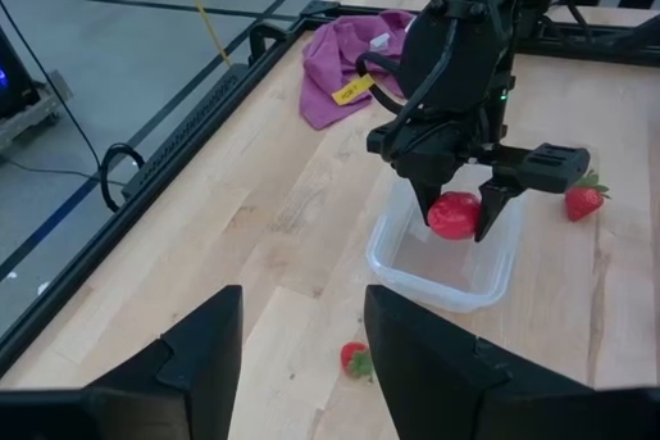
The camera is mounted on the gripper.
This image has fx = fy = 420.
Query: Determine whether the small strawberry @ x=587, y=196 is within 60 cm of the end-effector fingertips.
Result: Yes
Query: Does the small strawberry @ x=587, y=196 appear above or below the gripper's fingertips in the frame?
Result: Above
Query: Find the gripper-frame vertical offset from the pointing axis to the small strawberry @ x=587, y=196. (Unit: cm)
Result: Down: 5.2 cm
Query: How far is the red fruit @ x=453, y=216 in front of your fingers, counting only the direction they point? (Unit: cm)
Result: 26.7 cm
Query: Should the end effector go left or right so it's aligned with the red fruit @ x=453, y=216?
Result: Right
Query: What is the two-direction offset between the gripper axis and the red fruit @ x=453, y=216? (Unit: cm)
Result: Right: 15.7 cm, down: 5.8 cm
